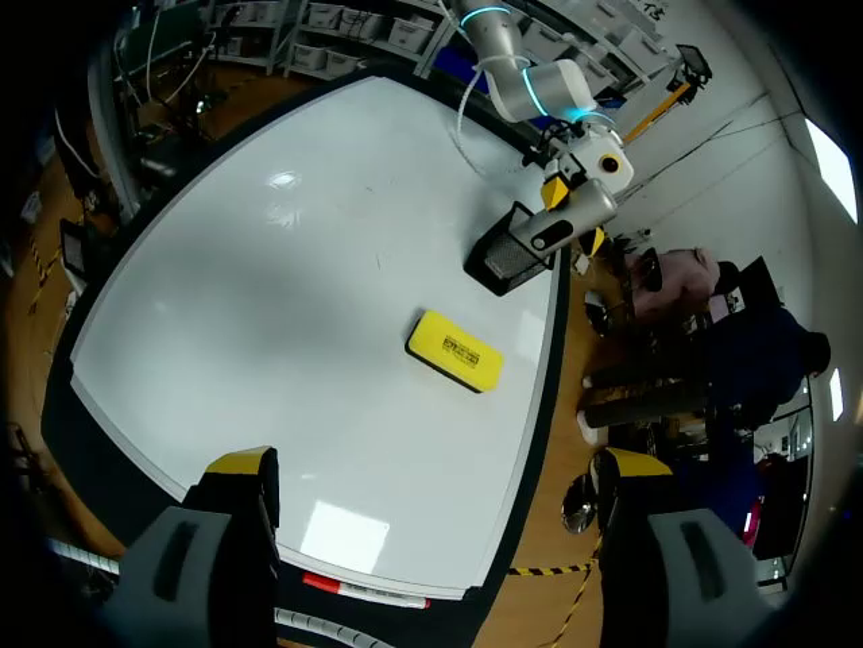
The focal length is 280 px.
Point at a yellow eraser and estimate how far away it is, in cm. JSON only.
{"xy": [438, 343], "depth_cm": 30.2}
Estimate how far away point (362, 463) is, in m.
0.249
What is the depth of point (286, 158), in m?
0.321
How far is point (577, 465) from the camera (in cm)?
136.1
